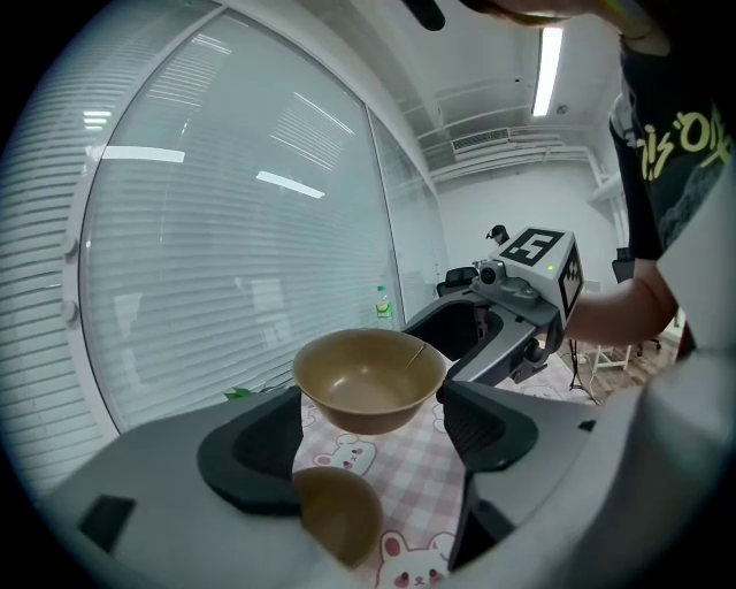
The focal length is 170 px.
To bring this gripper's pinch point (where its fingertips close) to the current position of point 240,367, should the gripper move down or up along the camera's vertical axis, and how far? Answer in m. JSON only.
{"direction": "down", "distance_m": 0.097}

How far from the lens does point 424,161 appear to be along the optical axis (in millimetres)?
2375

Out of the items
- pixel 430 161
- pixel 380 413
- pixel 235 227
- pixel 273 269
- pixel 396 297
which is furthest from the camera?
pixel 430 161

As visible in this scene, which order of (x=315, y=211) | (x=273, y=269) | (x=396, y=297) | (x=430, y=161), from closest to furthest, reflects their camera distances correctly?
(x=273, y=269), (x=315, y=211), (x=396, y=297), (x=430, y=161)

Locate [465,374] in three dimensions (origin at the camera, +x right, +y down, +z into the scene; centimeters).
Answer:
(6.6, 5.4, 10.7)

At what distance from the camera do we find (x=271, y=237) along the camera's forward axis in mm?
390

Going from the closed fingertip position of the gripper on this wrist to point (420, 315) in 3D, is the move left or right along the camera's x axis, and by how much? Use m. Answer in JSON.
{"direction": "right", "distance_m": 0.050}

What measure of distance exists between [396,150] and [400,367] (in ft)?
5.777

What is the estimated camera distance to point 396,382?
0.400 ft

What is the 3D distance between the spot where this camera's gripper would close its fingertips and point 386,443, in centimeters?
20.5

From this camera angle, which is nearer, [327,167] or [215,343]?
[215,343]

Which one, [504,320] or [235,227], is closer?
[504,320]

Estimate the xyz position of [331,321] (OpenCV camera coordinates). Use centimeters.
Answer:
(-12.4, 7.9, 54.2)

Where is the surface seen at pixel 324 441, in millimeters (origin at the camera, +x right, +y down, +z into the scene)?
(-76, 240, 234)

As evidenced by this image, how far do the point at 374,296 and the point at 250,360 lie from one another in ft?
1.751

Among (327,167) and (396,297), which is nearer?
(327,167)

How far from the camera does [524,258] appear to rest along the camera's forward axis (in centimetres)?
13.6

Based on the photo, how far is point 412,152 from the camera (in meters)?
1.718

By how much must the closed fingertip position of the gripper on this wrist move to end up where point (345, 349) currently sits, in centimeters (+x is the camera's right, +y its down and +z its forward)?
(-2.7, -1.4, 1.5)

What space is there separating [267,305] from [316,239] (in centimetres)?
25.5

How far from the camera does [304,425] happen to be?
27.6cm

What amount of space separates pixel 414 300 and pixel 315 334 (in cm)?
78.7

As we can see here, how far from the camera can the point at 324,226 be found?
54.3cm

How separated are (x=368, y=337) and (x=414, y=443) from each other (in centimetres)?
21.5

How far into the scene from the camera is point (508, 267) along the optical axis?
5.92 inches

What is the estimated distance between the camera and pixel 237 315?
1.024ft

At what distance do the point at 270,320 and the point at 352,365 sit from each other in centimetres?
33.6
